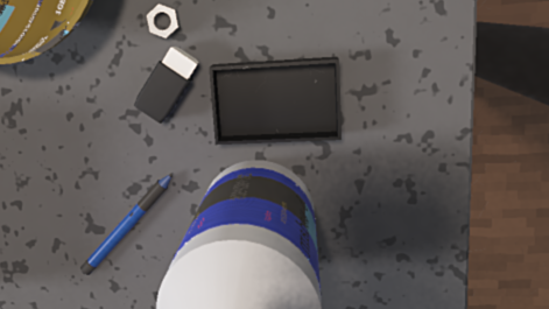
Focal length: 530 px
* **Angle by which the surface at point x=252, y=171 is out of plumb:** 0°
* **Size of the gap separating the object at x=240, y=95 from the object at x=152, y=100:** 0.7 centimetres
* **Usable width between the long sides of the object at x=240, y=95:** 4.0 centimetres
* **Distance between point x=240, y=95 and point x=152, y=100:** 5.0 centimetres
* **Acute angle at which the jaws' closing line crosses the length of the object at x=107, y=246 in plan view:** 50°
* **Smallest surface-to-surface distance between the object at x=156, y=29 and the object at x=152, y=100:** 0.6 centimetres
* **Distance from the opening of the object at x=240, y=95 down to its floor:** 1.4 centimetres
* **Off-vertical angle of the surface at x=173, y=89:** 89°
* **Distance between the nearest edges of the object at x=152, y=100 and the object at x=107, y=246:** 3.2 centimetres
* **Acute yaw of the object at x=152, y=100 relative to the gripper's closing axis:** 57°
